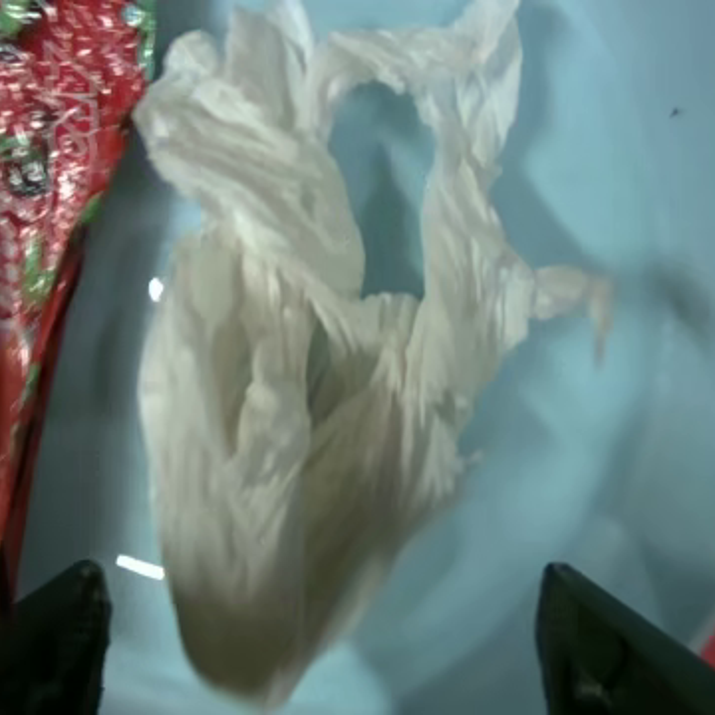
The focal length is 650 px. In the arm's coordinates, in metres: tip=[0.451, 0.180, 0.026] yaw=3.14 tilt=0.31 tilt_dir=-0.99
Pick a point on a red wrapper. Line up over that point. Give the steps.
Red wrapper: at (12, 76)
Going straight down, the gripper lands at: (330, 565)
Offset right in the image ≈ -0.056 m
Offset up in the image ≈ 0.079 m
Image right, in the arm's axes = (cos(yaw), sin(yaw)) = (cos(3.14), sin(3.14)) = (-1.000, 0.002)
Image up, in the arm's axes = (-sin(yaw), cos(yaw)) = (-0.002, -1.000)
Move = offset right * image right + offset up * image up = -0.056 * (-1.000, 0.002) + 0.079 * (-0.002, -1.000) = (0.056, -0.079) m
New position = tip + move = (0.451, 0.180) + (0.056, -0.079) = (0.507, 0.101) m
Distance to move = sqrt(0.056^2 + (-0.079)^2) = 0.097 m
Already lined up (within 0.02 m)? 0.097 >= 0.02, so no
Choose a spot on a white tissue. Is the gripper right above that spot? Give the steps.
White tissue: at (312, 384)
Going straight down, the gripper lands at: (330, 565)
Offset right in the image ≈ -0.003 m
Offset up in the image ≈ 0.029 m
Image right, in the arm's axes = (cos(yaw), sin(yaw)) = (cos(3.14), sin(3.14)) = (-1.000, 0.002)
Image up, in the arm's axes = (-sin(yaw), cos(yaw)) = (-0.002, -1.000)
Move = offset right * image right + offset up * image up = -0.003 * (-1.000, 0.002) + 0.029 * (-0.002, -1.000) = (0.003, -0.029) m
New position = tip + move = (0.451, 0.180) + (0.003, -0.029) = (0.454, 0.151) m
Distance to move = sqrt(0.003^2 + (-0.029)^2) = 0.029 m
Lined up (within 0.02 m)? 0.029 >= 0.02, so no
